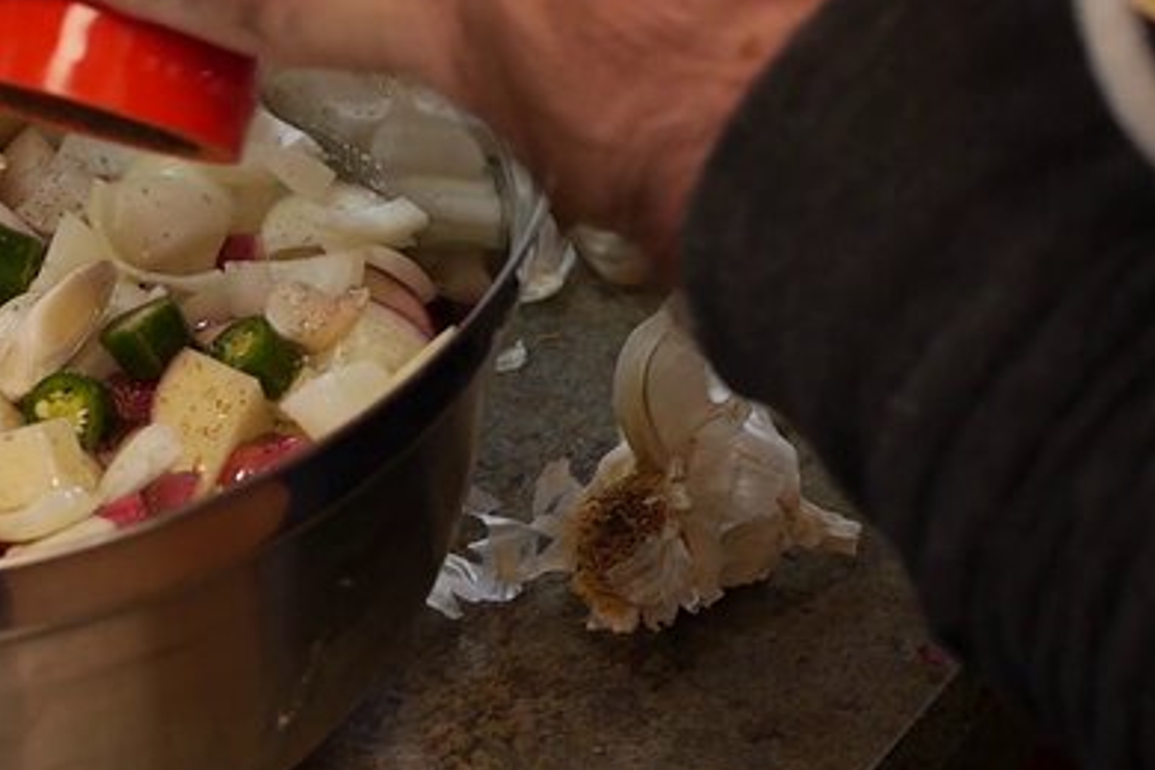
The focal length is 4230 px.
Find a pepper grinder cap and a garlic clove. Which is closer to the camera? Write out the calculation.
Pepper grinder cap: pixel (81, 66), depth ~ 73.8 cm
Garlic clove: pixel (664, 389), depth ~ 90.8 cm
Compare the depths: 73.8 < 90.8
Closer to the camera: pepper grinder cap
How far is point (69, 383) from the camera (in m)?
0.879
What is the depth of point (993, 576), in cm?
67.3
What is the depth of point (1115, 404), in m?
0.659
